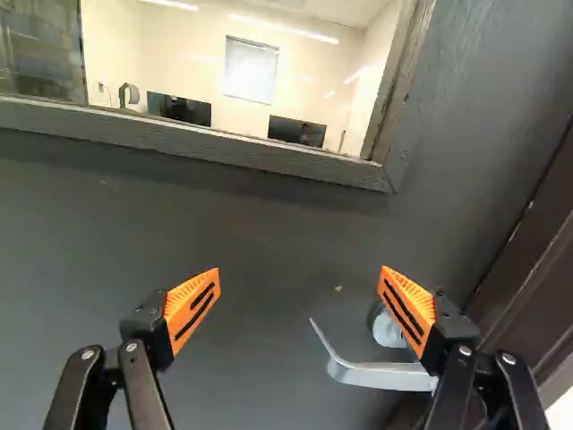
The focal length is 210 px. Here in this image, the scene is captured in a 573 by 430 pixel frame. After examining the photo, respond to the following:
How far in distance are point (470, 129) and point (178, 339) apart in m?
0.264

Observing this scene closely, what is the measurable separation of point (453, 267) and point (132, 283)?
0.331m

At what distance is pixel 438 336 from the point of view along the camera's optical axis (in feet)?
0.362

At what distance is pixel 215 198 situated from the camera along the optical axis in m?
0.185

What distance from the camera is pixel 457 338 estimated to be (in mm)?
104

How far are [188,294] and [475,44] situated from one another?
268 millimetres

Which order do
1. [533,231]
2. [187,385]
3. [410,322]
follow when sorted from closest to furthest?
[410,322] < [533,231] < [187,385]

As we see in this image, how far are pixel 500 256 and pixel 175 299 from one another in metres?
0.294

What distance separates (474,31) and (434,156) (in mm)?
88

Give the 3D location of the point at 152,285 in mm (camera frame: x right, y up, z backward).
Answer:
(-145, -63, -216)

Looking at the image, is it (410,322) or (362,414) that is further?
(362,414)

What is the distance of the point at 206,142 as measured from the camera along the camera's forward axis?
159 mm

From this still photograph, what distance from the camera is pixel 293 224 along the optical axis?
197mm

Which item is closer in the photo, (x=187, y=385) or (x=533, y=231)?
(x=533, y=231)

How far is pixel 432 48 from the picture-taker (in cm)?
14.5

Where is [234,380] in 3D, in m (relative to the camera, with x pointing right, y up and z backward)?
(-0.079, -0.204, -0.276)

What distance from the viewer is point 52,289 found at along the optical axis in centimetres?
21.4

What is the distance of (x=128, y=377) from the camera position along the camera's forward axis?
0.292 feet

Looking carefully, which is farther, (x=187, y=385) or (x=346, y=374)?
(x=187, y=385)

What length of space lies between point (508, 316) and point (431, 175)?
160mm

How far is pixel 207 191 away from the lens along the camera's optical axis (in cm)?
18.3

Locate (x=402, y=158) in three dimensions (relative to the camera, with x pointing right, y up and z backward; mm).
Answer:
(86, 52, -171)

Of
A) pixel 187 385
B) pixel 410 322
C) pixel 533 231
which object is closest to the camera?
pixel 410 322
